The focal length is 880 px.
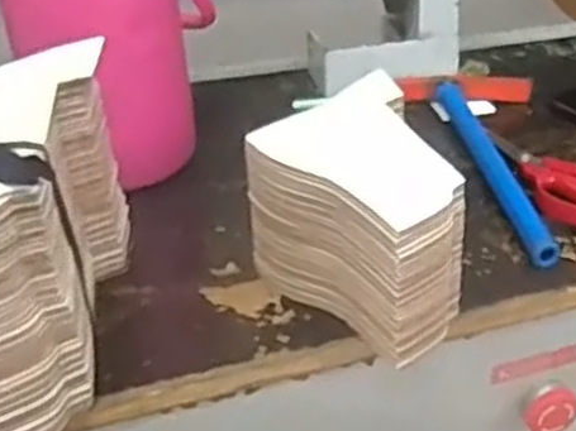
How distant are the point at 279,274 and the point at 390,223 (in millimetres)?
135

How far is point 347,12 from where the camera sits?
6.379 feet

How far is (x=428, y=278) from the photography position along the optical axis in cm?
49.5

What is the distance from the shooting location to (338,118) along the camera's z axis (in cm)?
56.9

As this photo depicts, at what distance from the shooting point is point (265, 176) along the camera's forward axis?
55.3cm

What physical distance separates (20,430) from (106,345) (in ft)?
0.258

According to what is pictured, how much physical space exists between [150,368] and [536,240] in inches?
10.08

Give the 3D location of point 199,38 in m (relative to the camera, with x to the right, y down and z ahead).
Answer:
(-0.187, -0.397, 2.017)

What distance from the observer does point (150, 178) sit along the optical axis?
71.8cm

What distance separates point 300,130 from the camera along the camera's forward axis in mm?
557

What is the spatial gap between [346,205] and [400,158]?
0.149ft

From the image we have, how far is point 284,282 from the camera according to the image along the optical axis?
585mm

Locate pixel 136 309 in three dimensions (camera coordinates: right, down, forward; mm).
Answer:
(-89, 57, 595)

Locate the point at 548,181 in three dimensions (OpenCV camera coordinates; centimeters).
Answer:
(19.9, -2.5, 65.0)

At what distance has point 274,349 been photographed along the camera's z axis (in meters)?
0.550

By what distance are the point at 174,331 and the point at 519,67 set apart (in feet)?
1.598

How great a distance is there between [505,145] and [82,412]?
37.6 centimetres

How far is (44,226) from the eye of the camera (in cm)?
46.3
